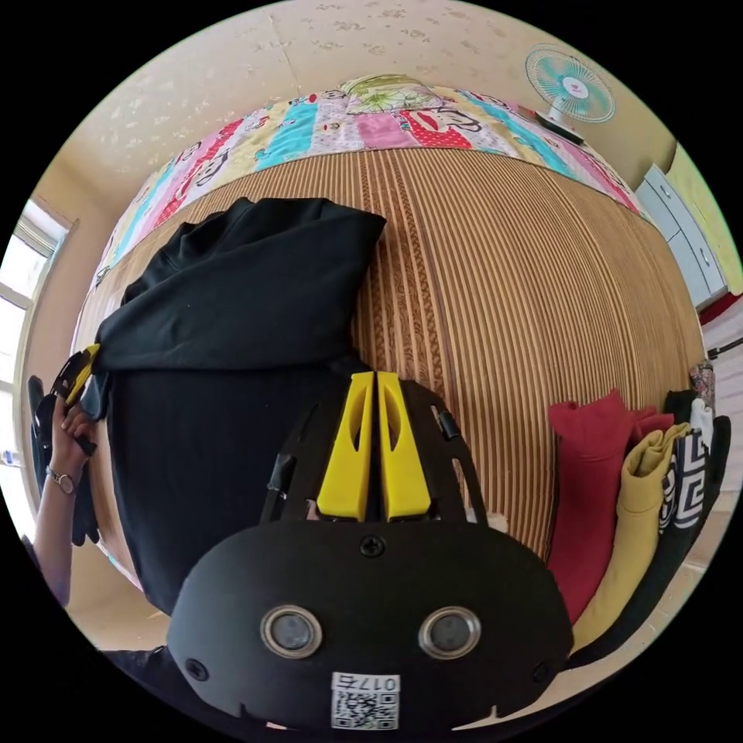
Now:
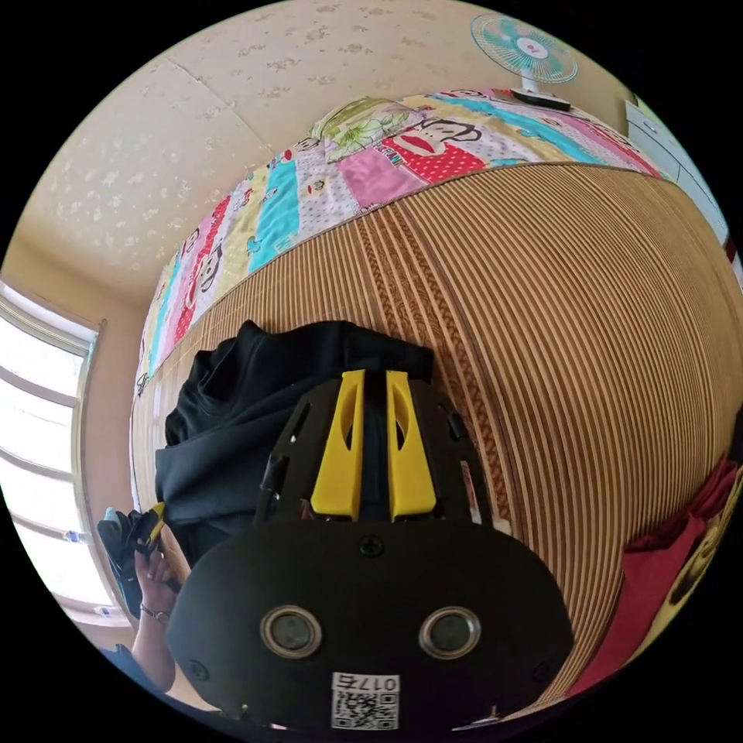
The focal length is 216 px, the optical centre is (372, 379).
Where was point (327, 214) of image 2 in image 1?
[336, 146]
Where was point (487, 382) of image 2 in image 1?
[427, 249]
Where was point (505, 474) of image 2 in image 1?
[434, 306]
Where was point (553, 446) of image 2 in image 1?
[472, 297]
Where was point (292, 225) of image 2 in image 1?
[303, 146]
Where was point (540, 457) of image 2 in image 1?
[462, 301]
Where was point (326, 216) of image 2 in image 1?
[334, 146]
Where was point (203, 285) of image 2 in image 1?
[200, 181]
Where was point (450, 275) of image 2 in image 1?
[416, 194]
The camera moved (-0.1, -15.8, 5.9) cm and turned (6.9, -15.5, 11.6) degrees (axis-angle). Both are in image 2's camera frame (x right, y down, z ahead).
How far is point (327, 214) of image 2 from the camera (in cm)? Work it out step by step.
Same point in image 1: (336, 146)
Lens distortion: too large to triangulate
Depth by eye ≈ 34.4 cm
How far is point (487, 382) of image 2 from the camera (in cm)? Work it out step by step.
Same point in image 1: (427, 249)
Lens distortion: too large to triangulate
Depth by eye ≈ 18.3 cm
